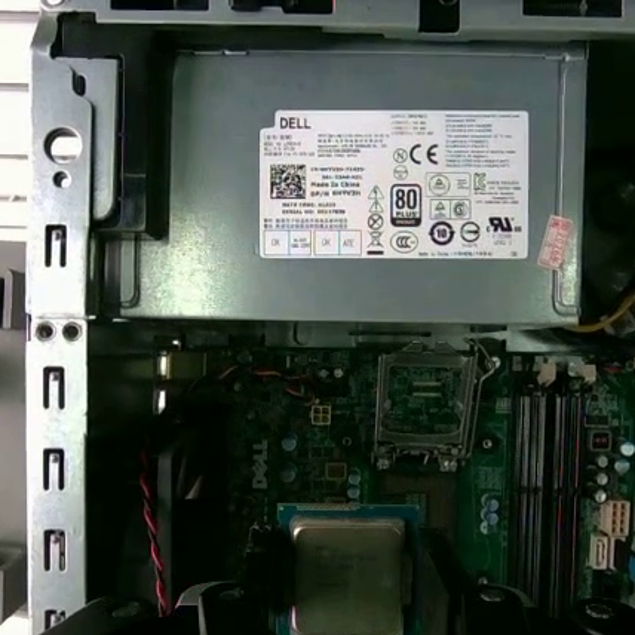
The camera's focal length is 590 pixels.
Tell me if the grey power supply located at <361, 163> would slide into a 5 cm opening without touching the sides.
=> No
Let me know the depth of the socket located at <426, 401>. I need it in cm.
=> 31.4 cm
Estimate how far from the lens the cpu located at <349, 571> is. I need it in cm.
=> 15.9 cm
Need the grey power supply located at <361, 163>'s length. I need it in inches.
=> 4.7 in
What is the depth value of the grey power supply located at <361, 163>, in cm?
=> 17.0 cm
